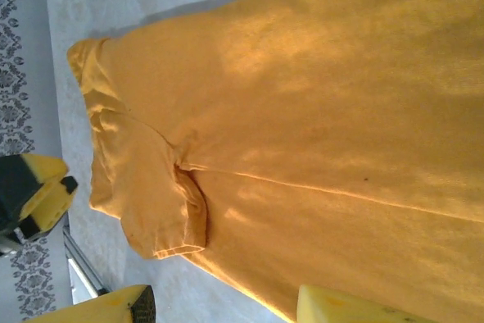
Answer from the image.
- What's the planar correction from the current tool axis to the shirt seen at [314, 102] (inches)? (Use "absent" if it's out of view.)
- 1.9 inches to the right, 1.4 inches up.
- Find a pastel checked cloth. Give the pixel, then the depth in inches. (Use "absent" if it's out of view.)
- absent
